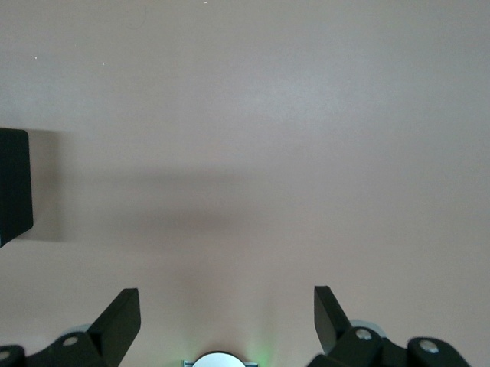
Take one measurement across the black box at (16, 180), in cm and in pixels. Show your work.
Real size ≈ 22.3 cm
Edges: (16, 129), (16, 236)
Size in pixels = 236 - 129 = 107 px
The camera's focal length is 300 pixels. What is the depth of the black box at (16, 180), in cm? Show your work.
Depth = focal length × real size / size in pixels = 300 × 22.3 / 107 = 62.5 cm
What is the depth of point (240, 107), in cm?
61.8
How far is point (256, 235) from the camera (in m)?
0.67
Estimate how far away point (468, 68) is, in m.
0.59
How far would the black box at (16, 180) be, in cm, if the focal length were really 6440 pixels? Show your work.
Depth = focal length × real size / size in pixels = 6440 × 22.3 / 107 = 1342.2 cm
